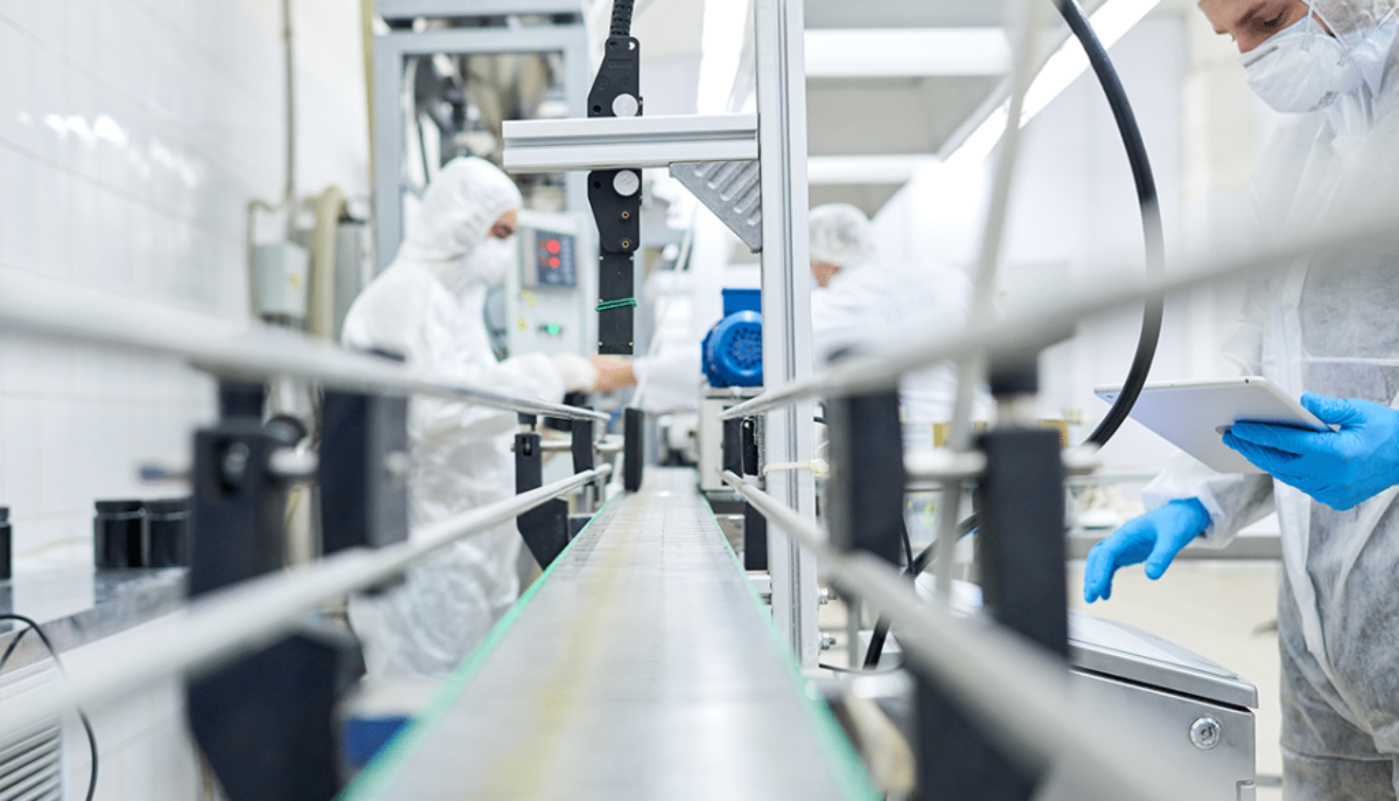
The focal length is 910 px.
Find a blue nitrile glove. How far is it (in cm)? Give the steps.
Position in the image: (1144, 546)
Endpoints: (1084, 582), (1204, 506)
Apparent size = sqrt((1204 - 1084)^2 + (582 - 506)^2) = 142 px
Actual size: about 16.5 cm
Distance from the camera = focal length * actual size / apparent size = 910 * 16.5 / 142 = 105.7 cm
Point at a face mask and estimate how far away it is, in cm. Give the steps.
Position in the image: (1299, 69)
Endpoints: (1243, 69), (1355, 69)
Apparent size = 1355 - 1243 = 112 px
Actual size: about 11.7 cm
Distance from the camera = focal length * actual size / apparent size = 910 * 11.7 / 112 = 95.1 cm
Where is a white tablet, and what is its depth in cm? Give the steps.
Position in the image: (1213, 416)
Endpoints: (1093, 391), (1325, 424)
Apparent size = sqrt((1325 - 1093)^2 + (424 - 391)^2) = 234 px
Actual size: about 21.5 cm
Distance from the camera = focal length * actual size / apparent size = 910 * 21.5 / 234 = 83.6 cm
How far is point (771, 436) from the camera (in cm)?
83.5
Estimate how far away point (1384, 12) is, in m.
0.932
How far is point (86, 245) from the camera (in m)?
1.321
